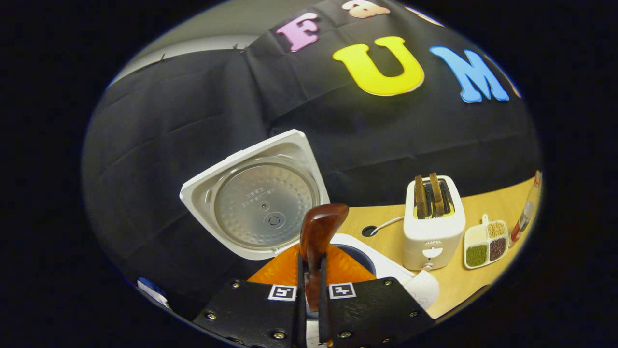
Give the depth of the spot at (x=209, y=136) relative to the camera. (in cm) 65.1 centimetres
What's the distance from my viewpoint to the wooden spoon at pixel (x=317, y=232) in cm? 9.1 centimetres
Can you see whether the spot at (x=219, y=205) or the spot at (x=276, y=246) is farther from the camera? The spot at (x=276, y=246)
